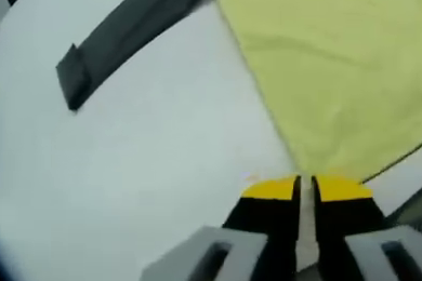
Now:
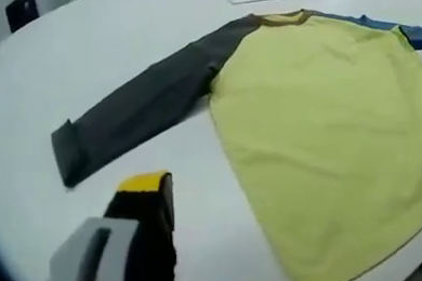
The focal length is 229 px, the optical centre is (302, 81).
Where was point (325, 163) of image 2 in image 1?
[339, 47]
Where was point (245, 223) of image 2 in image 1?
[253, 110]
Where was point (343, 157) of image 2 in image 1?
[359, 42]
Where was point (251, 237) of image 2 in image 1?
[259, 125]
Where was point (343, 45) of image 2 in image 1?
out of view
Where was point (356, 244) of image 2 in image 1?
[373, 136]
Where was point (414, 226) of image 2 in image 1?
out of view
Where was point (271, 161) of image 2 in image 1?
[281, 44]
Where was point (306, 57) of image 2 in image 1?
out of view
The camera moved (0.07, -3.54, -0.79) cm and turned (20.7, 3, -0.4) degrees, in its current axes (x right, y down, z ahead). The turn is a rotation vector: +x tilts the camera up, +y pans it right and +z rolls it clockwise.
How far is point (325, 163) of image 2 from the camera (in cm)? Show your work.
Same point in image 1: (339, 47)
Lens distortion: too large to triangulate
Estimated depth ≈ 20.5 cm
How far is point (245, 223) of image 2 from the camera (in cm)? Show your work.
Same point in image 1: (253, 110)
Lens distortion: too large to triangulate
Estimated depth ≈ 15.2 cm
